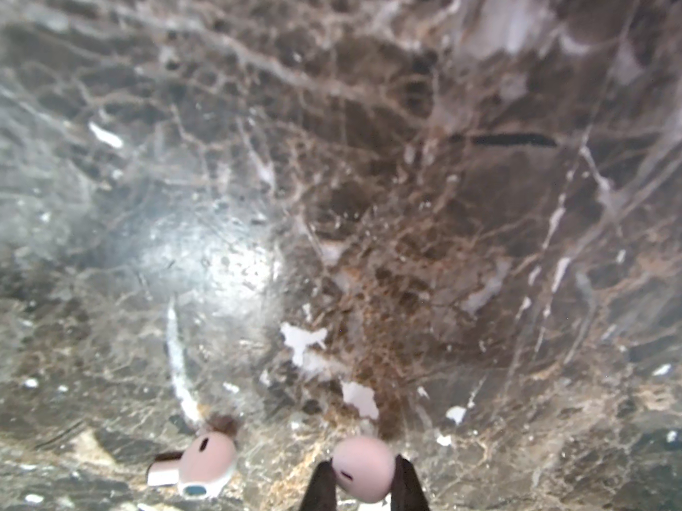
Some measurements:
**Can you tell how much farther the camera is from the spot at (492, 486) than from the marble near (509, 230)? [mm]**
Around 32 mm.

**distance from camera to the spot at (273, 139)? [mm]**
Around 71 mm.

**What's the length of the vector from the marble near (509, 230) to the lilac earbud near (361, 458)? [mm]**
Around 61 mm.

**Q: distance between the spot at (227, 444) and the spot at (275, 188)? [mm]**
Around 71 mm.

**distance from camera to the lilac earbud near (361, 458)? [mm]**
Around 81 mm.

**Need depth of the spot at (525, 386) from the camera. [mm]**
Around 92 mm.

